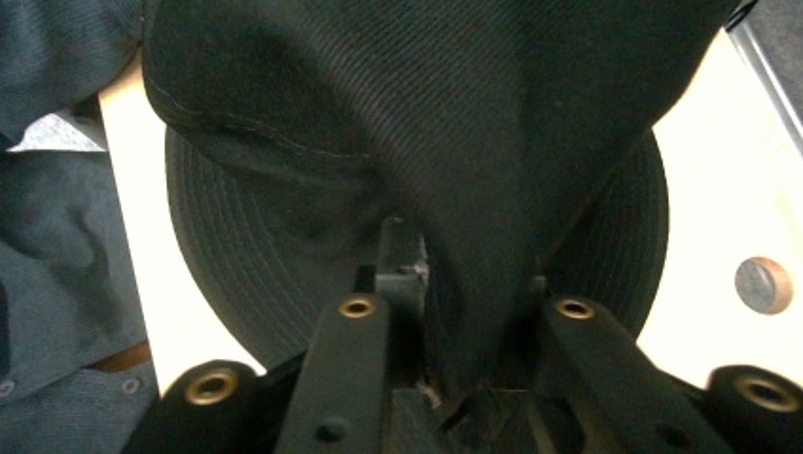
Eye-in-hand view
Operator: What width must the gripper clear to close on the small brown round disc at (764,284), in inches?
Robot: roughly 2 inches
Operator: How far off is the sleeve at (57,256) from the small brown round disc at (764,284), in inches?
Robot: roughly 24 inches
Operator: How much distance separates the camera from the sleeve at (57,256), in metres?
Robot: roughly 0.37 metres
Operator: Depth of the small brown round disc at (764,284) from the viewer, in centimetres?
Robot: roughly 35 centimetres
